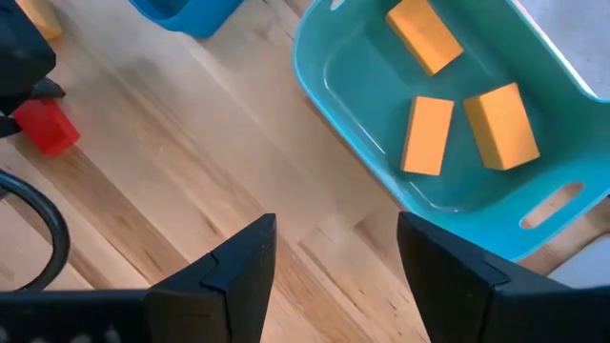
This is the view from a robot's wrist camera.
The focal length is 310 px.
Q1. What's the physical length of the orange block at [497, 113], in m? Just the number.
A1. 0.059

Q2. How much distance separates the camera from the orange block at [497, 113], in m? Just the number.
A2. 0.230

